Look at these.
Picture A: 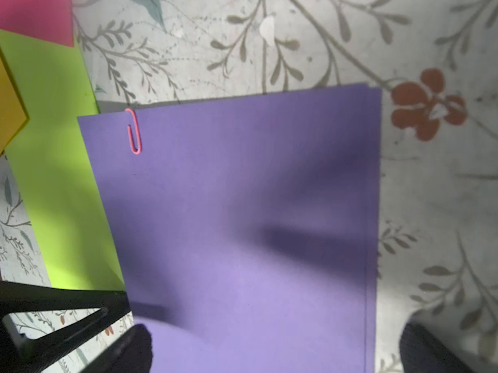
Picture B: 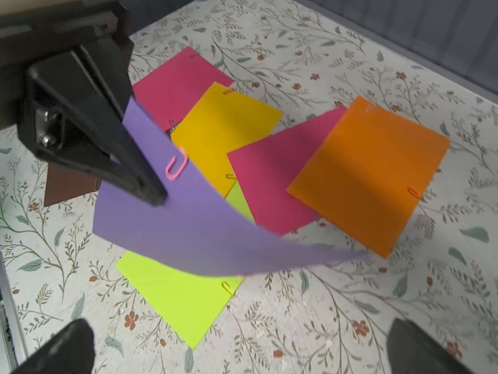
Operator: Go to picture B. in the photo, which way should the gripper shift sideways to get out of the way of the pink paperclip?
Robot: right
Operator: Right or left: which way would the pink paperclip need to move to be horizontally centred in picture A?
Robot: right
